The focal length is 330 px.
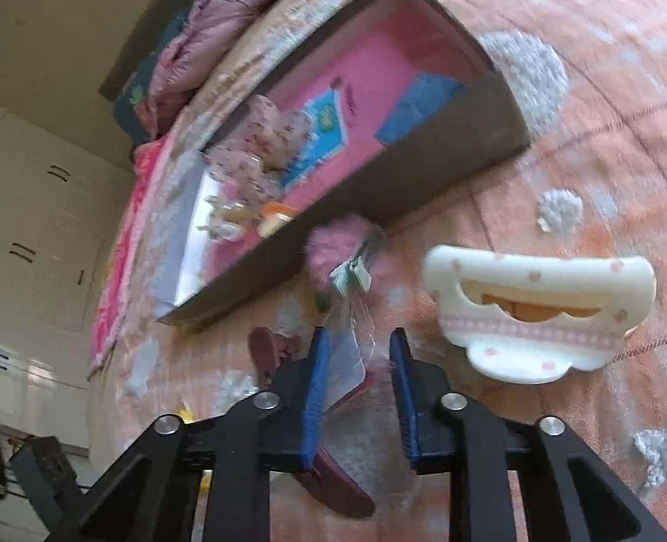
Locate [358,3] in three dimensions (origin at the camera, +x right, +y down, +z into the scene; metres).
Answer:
(0.017, -0.242, 0.225)

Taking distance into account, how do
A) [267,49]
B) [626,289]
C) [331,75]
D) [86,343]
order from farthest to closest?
[86,343] > [267,49] > [331,75] > [626,289]

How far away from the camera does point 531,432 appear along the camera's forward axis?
0.063 m

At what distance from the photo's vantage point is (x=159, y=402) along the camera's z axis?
0.991 feet

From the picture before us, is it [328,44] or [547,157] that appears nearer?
[547,157]

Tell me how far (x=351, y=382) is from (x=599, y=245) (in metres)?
0.102

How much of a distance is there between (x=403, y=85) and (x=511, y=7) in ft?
0.315

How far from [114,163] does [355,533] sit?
3.240 meters

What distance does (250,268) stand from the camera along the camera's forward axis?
0.600ft

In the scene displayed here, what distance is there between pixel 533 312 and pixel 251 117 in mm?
260

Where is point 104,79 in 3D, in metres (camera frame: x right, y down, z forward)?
(-1.762, -1.380, 1.690)

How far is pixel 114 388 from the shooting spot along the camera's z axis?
530mm

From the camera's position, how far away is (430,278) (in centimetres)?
10.8

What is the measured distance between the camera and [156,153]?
0.950m

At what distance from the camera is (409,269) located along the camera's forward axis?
14.3cm

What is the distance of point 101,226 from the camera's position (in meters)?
2.172

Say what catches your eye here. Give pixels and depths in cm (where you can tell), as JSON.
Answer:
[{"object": "clear packet", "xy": [349, 350]}, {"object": "box", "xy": [362, 205], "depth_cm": 14.3}]
